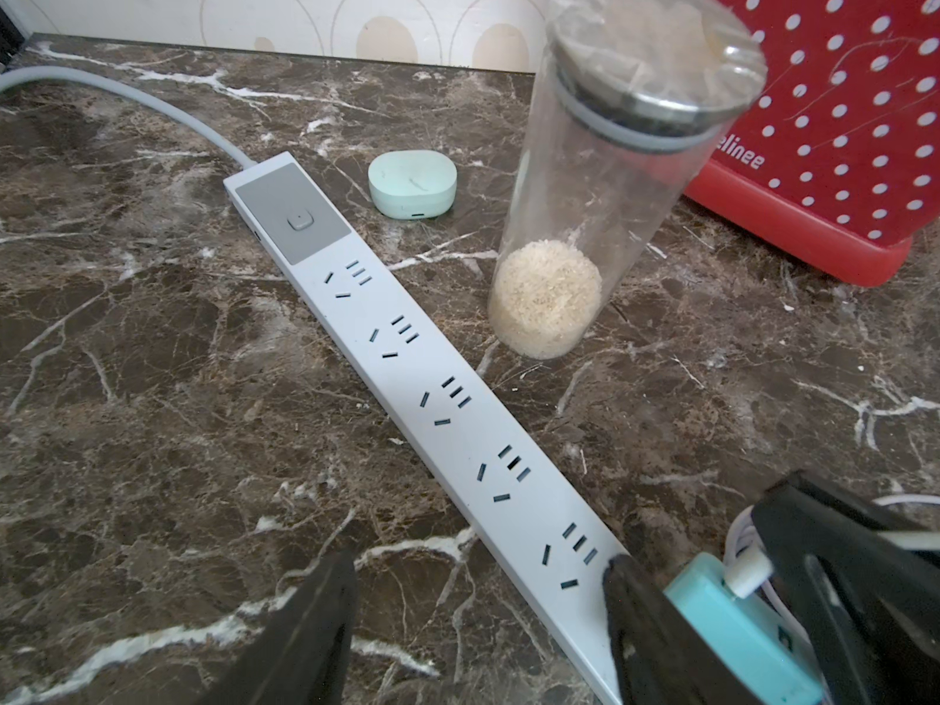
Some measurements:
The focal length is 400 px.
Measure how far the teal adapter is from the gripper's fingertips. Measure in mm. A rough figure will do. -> 92
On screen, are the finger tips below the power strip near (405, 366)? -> yes
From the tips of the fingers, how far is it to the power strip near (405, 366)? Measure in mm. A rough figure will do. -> 116
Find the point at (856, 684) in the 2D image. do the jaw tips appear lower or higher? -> higher
